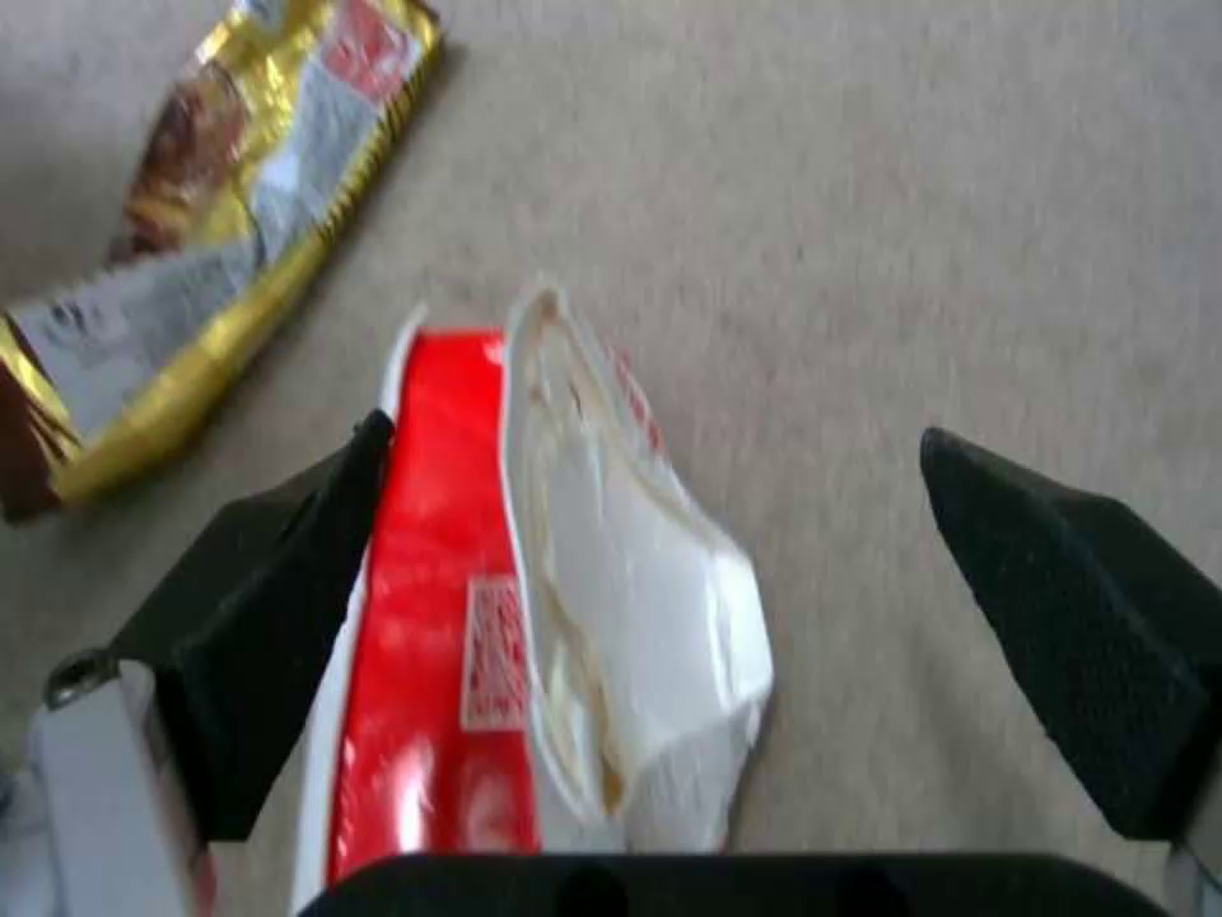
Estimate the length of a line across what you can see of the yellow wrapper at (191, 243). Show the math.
Actual size ≈ 6.3 cm
Opposite edges: (129, 197), (284, 312)
Size in pixels = √((284 − 129)² + (312 − 197)²) = 193 px
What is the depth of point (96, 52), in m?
0.272
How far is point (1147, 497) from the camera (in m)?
0.170
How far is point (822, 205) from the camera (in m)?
0.218
